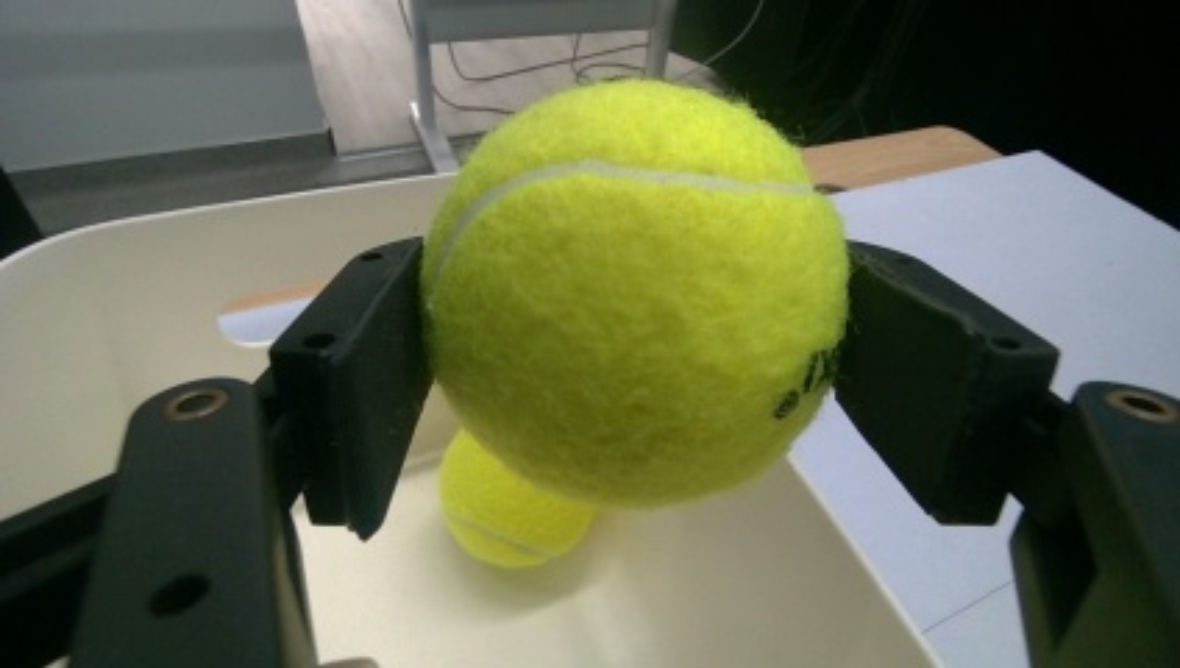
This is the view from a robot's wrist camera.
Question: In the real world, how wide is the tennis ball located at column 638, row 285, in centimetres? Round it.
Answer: Maybe 7 centimetres.

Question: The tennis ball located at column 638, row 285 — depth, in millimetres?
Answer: I'd estimate 80 millimetres.

